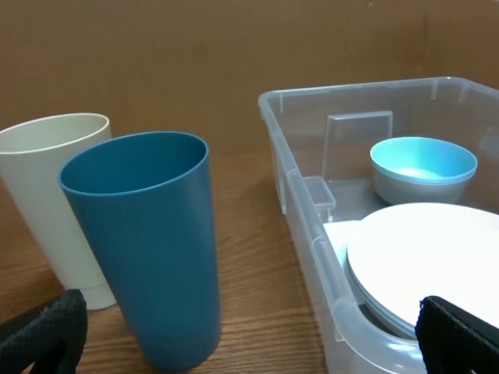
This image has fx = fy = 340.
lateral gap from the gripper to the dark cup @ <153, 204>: Left 5 centimeters
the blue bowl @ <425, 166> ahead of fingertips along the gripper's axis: 33 centimeters
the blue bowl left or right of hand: Right
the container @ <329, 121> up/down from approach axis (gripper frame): Down 5 centimeters
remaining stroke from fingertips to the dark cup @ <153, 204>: 8 centimeters
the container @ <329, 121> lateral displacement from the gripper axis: Right 10 centimeters
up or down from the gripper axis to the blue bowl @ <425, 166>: Down
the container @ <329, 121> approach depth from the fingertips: 38 centimeters
